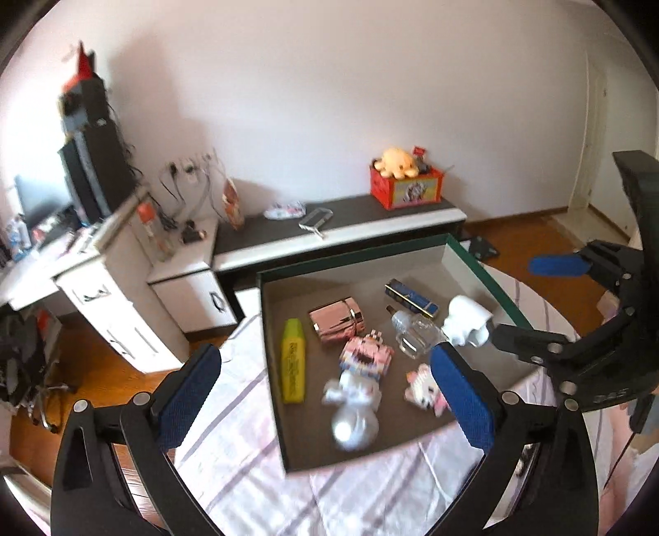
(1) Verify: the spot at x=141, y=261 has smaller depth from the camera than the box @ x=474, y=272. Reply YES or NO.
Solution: NO
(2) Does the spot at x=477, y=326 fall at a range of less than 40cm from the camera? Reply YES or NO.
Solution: YES
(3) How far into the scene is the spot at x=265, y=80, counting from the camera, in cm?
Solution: about 83.2cm
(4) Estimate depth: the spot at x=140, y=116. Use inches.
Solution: about 29.2in
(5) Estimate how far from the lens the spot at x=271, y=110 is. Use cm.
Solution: about 92.5cm
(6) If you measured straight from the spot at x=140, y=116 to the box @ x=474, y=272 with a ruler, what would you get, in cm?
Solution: about 129.8cm
